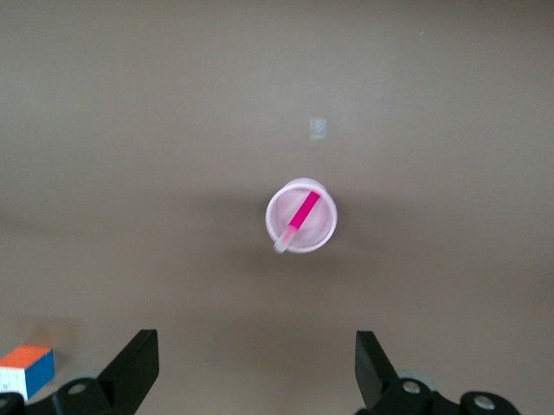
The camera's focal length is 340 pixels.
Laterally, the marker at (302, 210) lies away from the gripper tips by 4.2 cm right.
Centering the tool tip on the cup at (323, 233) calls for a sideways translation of 7.0 cm right.
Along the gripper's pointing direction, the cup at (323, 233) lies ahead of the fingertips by 30.0 cm.
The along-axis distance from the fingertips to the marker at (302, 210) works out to 30.8 cm.
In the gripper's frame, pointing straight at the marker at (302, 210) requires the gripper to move up.
